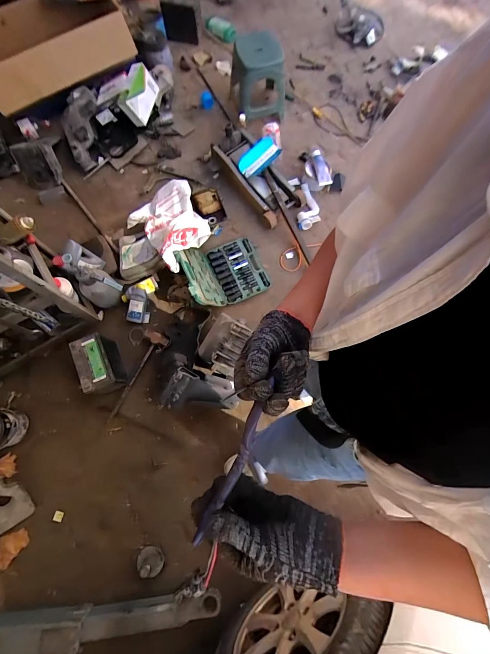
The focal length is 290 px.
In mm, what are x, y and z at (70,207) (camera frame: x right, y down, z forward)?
(-982, -676, 1642)

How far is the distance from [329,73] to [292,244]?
4.413 feet

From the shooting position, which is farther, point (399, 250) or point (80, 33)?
point (80, 33)

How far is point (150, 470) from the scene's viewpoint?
131.3 cm

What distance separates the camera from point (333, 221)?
166.6cm

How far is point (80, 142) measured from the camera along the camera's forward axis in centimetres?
164.6

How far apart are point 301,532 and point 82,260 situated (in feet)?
4.722

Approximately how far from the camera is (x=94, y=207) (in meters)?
1.659

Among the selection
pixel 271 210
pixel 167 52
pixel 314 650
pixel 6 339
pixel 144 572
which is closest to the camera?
pixel 314 650

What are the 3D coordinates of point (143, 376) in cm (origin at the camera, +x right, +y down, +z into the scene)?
(-48.3, 23.3, 139.7)

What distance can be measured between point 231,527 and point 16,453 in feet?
4.793

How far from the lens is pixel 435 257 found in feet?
0.641

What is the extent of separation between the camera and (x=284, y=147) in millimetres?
1715

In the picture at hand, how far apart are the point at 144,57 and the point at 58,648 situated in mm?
2967

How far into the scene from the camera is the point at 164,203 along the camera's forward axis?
1.434 meters

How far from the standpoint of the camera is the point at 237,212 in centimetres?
159.5

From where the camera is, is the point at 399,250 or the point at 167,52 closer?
the point at 399,250

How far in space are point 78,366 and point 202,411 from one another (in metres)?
0.552

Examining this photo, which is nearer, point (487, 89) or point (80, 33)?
point (487, 89)

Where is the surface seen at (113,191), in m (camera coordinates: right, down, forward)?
(-0.762, -0.783, 1.688)

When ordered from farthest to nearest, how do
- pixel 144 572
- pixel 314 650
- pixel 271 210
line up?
pixel 271 210 > pixel 144 572 > pixel 314 650

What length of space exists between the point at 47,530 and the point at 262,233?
1.677m

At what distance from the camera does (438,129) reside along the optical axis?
0.213 metres
